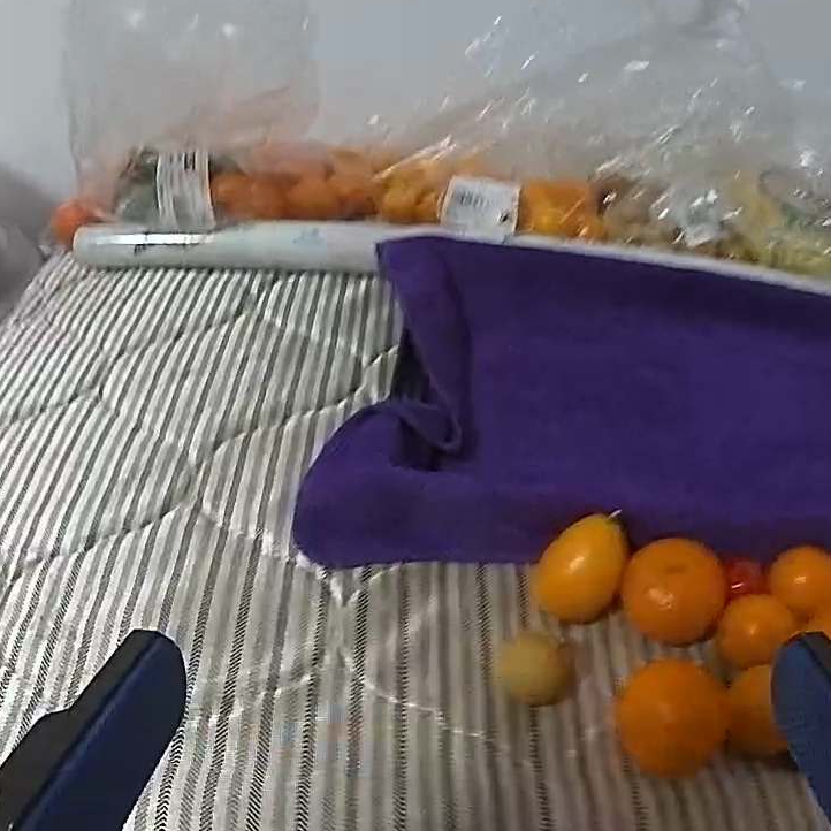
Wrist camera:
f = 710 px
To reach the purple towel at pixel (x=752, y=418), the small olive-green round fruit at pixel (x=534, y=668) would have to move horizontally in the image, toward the right.
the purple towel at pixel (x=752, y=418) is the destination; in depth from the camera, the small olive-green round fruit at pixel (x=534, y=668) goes farther
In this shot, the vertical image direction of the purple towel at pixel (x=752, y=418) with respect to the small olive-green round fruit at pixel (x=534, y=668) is up.
